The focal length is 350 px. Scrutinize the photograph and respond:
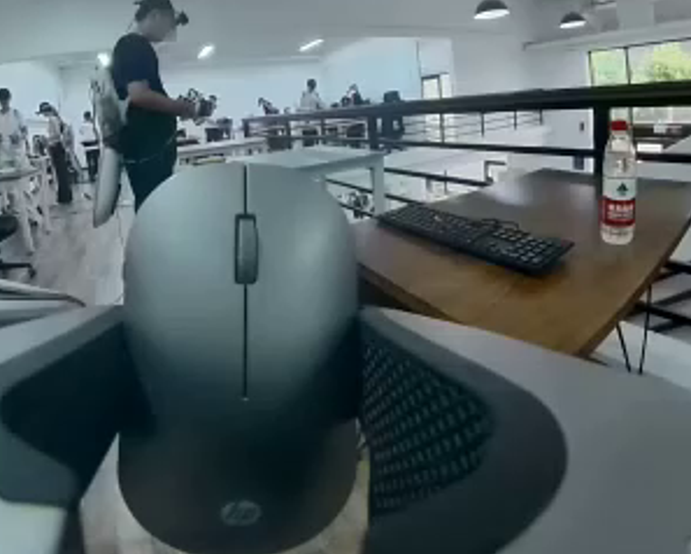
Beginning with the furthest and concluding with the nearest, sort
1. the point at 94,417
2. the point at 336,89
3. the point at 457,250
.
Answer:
the point at 336,89 → the point at 457,250 → the point at 94,417

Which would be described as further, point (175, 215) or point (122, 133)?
point (122, 133)

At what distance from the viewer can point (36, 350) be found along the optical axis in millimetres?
55

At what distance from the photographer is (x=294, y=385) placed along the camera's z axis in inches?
3.66

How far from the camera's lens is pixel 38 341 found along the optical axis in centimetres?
5.7

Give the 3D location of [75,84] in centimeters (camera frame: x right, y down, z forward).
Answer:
(-376.9, -247.8, 348.3)

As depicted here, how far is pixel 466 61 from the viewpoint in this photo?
5107 millimetres

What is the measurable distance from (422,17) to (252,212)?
610.1 centimetres

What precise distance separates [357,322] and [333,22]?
17.518 feet

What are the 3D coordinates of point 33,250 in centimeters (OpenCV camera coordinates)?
(-294.9, -1.7, 265.8)

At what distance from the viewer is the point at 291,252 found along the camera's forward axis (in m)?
0.087

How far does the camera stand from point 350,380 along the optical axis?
0.339ft

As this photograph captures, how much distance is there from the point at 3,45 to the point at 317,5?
426.3cm

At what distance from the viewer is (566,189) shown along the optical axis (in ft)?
3.422

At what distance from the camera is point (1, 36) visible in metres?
2.114

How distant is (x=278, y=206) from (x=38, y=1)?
16.181 ft

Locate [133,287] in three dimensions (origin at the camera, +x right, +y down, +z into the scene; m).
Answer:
(-0.052, 0.006, 0.082)

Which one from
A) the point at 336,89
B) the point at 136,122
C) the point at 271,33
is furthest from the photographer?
the point at 336,89

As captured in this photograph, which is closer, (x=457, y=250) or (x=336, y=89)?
(x=457, y=250)

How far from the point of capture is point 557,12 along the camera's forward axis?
17.297 ft

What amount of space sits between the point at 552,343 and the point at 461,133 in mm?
5736

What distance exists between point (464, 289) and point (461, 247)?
0.479 feet

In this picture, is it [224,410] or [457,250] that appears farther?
[457,250]
